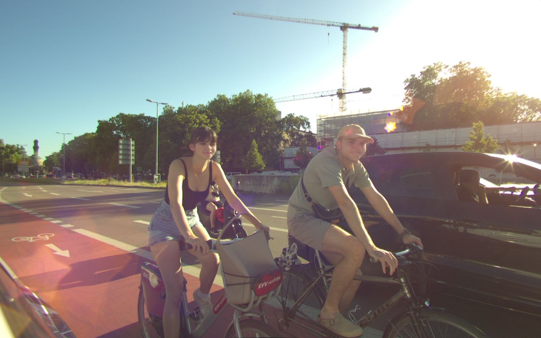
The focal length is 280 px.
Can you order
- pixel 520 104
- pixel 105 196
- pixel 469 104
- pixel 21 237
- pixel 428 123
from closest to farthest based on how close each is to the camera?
pixel 21 237 < pixel 105 196 < pixel 469 104 < pixel 428 123 < pixel 520 104

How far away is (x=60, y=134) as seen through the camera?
159 ft

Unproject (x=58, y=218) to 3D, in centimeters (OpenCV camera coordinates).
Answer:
(-706, 166, 953)

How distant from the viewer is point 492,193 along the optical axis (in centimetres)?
324

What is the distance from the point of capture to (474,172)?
11.0 ft

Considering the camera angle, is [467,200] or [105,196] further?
[105,196]

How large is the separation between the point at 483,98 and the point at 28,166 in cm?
9743

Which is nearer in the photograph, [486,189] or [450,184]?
[450,184]

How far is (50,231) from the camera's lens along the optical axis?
23.9ft

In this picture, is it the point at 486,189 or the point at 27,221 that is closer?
the point at 486,189

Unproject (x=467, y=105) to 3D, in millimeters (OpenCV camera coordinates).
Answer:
(33197, -10017, 46457)

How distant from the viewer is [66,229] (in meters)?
7.61

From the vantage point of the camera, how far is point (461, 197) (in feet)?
8.86

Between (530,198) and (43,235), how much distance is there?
30.8 feet

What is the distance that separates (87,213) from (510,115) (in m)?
69.7

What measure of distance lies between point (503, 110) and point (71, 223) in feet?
196

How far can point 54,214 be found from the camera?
1055cm

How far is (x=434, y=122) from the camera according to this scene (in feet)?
158

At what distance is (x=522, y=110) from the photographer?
174ft

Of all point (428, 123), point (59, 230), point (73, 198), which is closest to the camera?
point (59, 230)

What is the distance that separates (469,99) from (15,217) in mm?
57345

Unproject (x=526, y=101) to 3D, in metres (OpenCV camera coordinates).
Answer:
(52.85, -13.16, 57.17)

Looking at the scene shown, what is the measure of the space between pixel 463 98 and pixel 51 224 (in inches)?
2238
